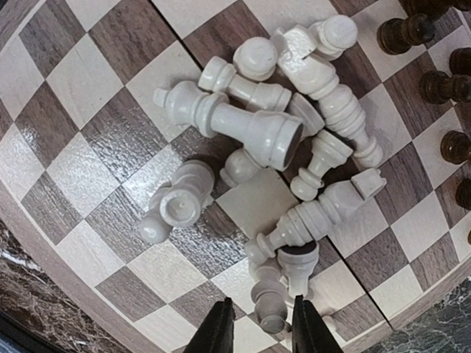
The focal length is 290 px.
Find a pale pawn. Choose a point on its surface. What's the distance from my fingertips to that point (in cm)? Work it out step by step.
Where the fingertips would meet: pixel (262, 313), depth ≈ 9.4 cm
Pale pawn: pixel (332, 152), depth ≈ 10.3 cm
Ahead = object depth − fingertip depth = 10.3 − 9.4 = 0.9 cm
Right of the fingertips ≈ 2.5 cm
Down from the fingertips ≈ -5.7 cm
Distance = √(ahead² + right² + down²) = √(0.9² + 2.5² + (-5.7)²) = 6.3 cm
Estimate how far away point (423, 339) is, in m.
0.20
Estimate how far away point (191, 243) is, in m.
0.13
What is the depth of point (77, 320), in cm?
16.7
